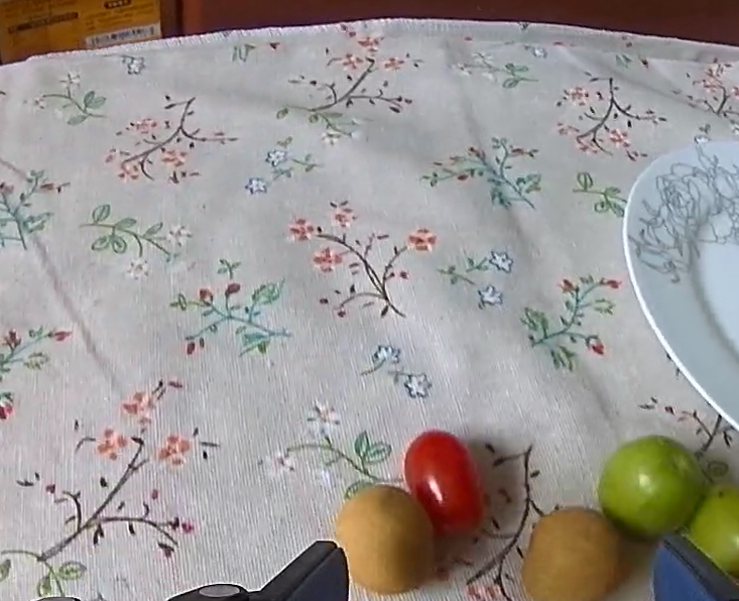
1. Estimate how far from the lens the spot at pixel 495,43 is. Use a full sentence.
The spot at pixel 495,43 lies at roughly 37.4 cm from the camera.
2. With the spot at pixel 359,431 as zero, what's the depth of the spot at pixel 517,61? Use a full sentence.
The difference in camera distance, the spot at pixel 517,61 minus the spot at pixel 359,431, is 13.5 cm.
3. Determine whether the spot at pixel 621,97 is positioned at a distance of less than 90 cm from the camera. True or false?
true
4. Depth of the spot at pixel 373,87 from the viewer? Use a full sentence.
The estimated depth of the spot at pixel 373,87 from the camera is 34.7 cm.
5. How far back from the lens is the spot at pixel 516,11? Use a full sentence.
The camera is separated from the spot at pixel 516,11 by 37.8 cm.
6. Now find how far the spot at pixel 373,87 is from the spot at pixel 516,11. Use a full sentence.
As the crow flies, the spot at pixel 516,11 to the spot at pixel 373,87 is 9.8 cm.
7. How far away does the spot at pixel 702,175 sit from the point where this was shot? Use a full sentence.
In camera coordinates, the spot at pixel 702,175 has a depth of 31.2 cm.
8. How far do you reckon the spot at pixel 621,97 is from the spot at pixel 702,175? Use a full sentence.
In the real scene, the spot at pixel 621,97 and the spot at pixel 702,175 are separated by 6.4 cm, point to point.
